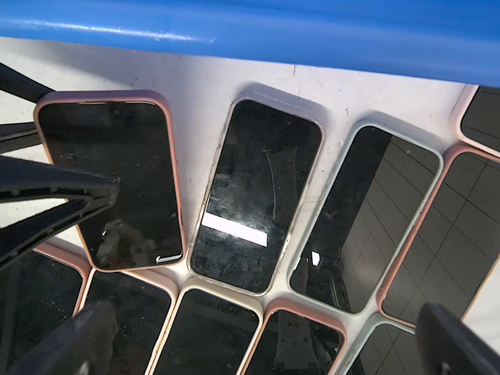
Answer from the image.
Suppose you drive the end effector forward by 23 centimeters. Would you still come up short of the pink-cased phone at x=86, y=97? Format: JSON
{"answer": false}
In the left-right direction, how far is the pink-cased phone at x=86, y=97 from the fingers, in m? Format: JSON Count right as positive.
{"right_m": -0.098}
